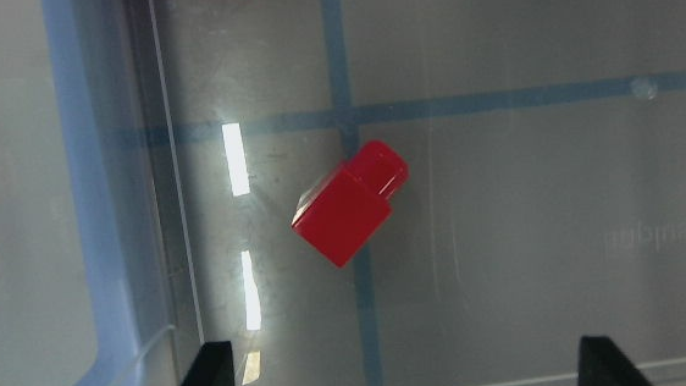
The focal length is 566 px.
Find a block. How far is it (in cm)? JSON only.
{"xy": [350, 207], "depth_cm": 25.9}
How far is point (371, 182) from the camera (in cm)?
26.2
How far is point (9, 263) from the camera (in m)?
0.179
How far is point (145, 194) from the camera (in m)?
0.285
